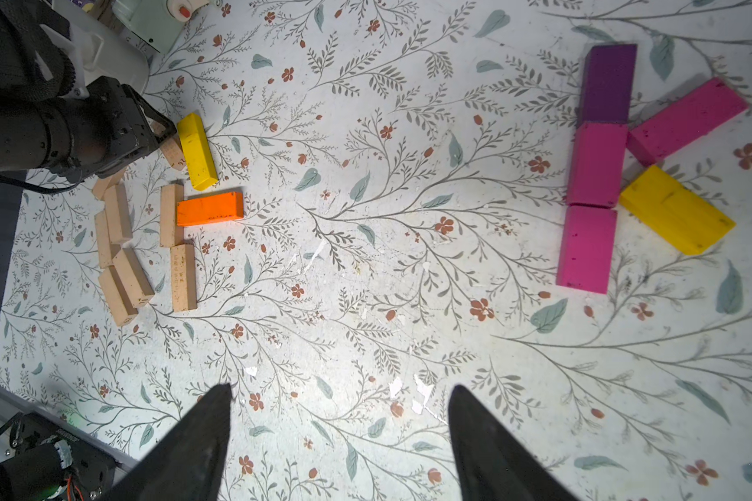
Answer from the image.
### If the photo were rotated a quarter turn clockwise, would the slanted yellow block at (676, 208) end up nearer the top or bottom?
bottom

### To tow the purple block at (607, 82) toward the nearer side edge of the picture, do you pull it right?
yes

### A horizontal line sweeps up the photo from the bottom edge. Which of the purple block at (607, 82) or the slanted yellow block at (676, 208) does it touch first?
the slanted yellow block

